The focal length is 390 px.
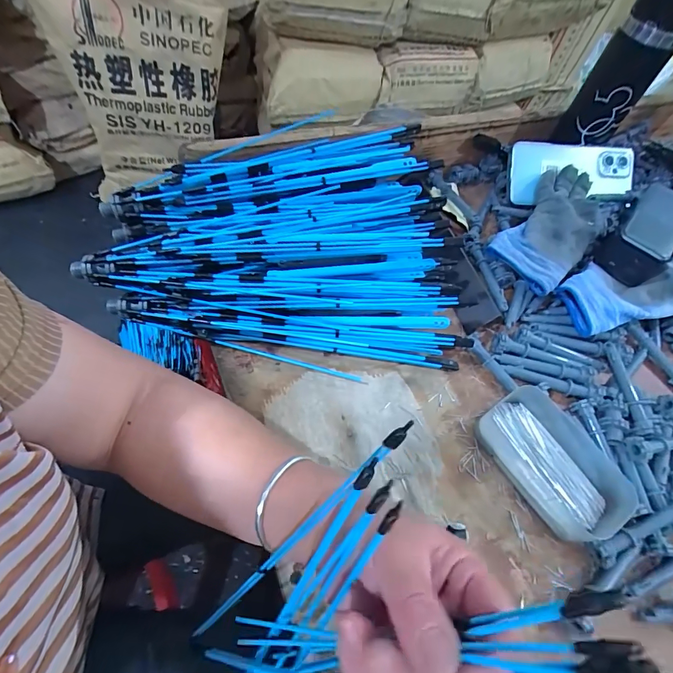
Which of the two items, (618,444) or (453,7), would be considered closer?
(618,444)

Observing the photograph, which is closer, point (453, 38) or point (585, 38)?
point (453, 38)

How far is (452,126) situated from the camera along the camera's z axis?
0.477 metres

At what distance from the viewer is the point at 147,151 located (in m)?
1.360

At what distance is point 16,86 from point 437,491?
6.863ft

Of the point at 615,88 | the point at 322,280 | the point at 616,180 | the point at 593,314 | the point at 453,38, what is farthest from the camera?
the point at 453,38

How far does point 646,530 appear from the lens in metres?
0.308

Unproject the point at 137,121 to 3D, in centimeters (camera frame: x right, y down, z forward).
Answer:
(-64.8, -70.1, 128.6)

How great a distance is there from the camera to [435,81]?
153.3cm

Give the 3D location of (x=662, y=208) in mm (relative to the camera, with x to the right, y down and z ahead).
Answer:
(365, -144, 442)

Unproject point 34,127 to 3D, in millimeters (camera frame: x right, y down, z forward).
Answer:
(-1206, -834, 1573)

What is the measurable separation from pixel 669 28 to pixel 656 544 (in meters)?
0.506

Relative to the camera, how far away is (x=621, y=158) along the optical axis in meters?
0.501

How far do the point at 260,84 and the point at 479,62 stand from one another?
917 millimetres

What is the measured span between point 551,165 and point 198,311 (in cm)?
45.2

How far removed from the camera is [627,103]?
1.511 feet

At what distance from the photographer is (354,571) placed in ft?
0.634

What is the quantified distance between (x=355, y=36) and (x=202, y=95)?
0.568m

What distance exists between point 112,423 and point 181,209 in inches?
7.78

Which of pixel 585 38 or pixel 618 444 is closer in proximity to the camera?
pixel 618 444

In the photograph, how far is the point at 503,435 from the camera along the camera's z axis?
0.347 meters

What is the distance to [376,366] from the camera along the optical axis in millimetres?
377

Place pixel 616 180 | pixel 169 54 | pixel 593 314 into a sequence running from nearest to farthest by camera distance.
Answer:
1. pixel 593 314
2. pixel 616 180
3. pixel 169 54
